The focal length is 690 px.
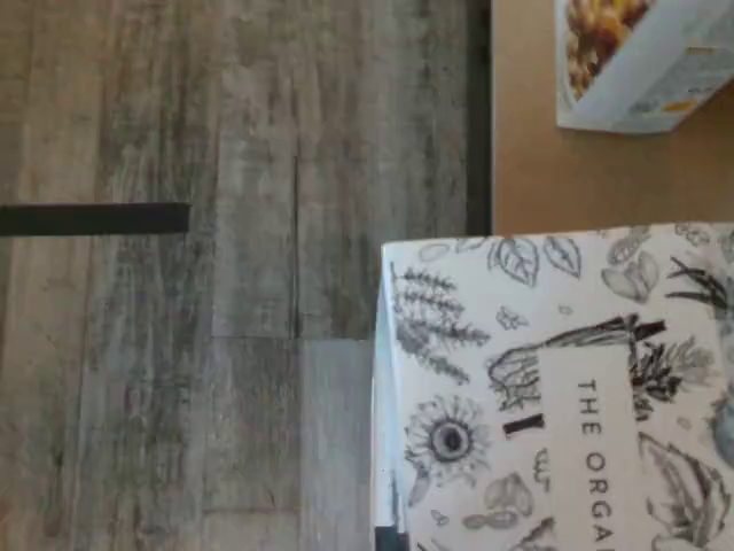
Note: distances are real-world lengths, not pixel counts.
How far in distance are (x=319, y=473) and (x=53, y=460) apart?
0.15 metres

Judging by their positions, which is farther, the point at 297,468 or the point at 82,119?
the point at 82,119

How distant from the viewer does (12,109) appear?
1.387ft

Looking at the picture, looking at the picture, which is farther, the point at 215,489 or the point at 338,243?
the point at 338,243

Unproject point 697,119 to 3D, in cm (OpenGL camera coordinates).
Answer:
(16.3, 8.5, -35.4)

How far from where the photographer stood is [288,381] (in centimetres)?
40.0

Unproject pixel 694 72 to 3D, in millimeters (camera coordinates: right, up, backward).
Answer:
(130, 88, -285)

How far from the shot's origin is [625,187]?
1.143 ft

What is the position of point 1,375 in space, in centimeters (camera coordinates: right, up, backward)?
(-21.4, -5.0, -39.7)

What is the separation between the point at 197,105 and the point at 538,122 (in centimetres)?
20.7

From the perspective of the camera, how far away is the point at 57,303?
15.92 inches

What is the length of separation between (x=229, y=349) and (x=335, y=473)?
0.307 feet

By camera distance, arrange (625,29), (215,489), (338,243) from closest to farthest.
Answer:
(625,29)
(215,489)
(338,243)

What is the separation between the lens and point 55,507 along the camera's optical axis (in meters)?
0.39

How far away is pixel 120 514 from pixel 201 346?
10.1 centimetres

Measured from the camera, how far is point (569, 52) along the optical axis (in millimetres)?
329

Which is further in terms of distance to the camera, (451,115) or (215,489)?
(451,115)

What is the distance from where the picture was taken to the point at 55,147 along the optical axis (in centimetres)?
42.0

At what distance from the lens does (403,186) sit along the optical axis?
0.42m

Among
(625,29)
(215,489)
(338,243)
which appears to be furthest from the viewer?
(338,243)

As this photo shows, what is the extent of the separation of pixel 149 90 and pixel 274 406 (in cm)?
20.8

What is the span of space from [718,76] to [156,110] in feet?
1.01

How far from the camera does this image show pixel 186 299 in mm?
406
